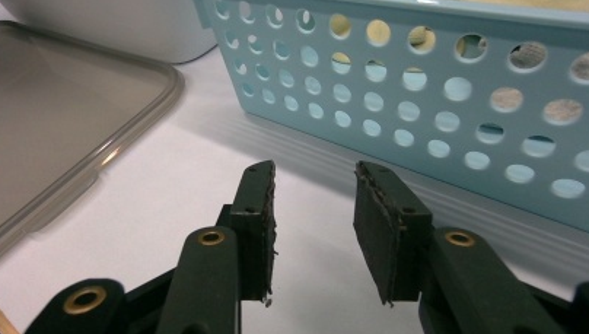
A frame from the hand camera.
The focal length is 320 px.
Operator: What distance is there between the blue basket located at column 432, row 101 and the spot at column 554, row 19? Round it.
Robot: The estimated distance from the spot at column 554, row 19 to the blue basket located at column 432, row 101 is 4 cm.
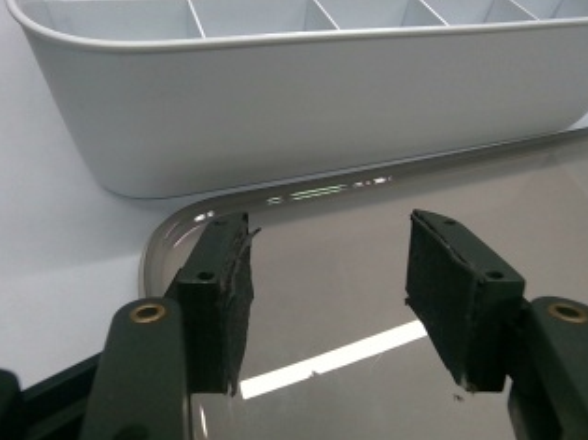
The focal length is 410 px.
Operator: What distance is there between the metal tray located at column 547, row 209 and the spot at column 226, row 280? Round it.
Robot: The estimated distance from the spot at column 226, row 280 to the metal tray located at column 547, row 209 is 20 cm.
